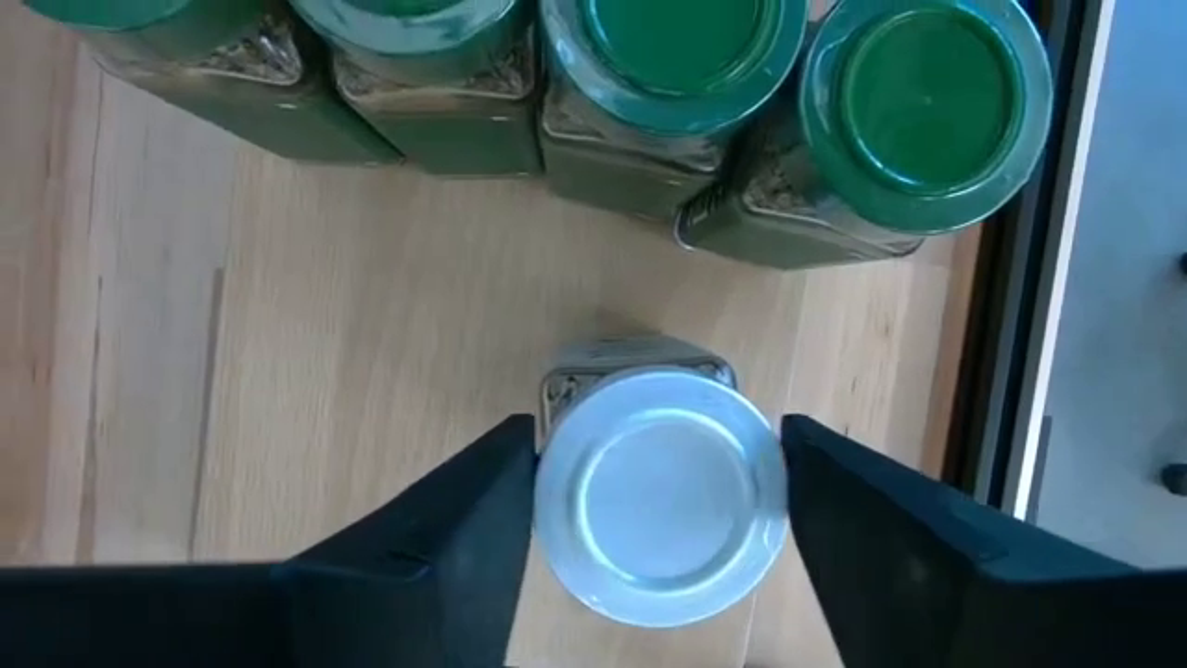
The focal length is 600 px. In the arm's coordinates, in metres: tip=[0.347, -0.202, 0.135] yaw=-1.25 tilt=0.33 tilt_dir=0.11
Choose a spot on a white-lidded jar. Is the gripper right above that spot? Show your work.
White-lidded jar: pixel (653, 487)
Going straight down, the gripper lands at: (663, 437)
Offset right in the picture ≈ -0.003 m
Offset up in the picture ≈ -0.005 m
Picture right, in the arm's axes = (cos(yaw), sin(yaw)) = (cos(-1.25), sin(-1.25)) = (0.315, -0.949)
Picture up, in the arm's axes = (-sin(yaw), cos(yaw)) = (0.949, 0.315)
Move = offset right · picture right + offset up · picture up = -0.003 · (0.315, -0.949) + (-0.005) · (0.949, 0.315) = (-0.006, 0.001) m
New position = tip + move = (0.347, -0.202) + (-0.006, 0.001) = (0.341, -0.201) m
Length of the move = √((-0.006)² + 0.001²) = 0.006 m
Lined up (within 0.02 m)? 0.006 < 0.02, so yes
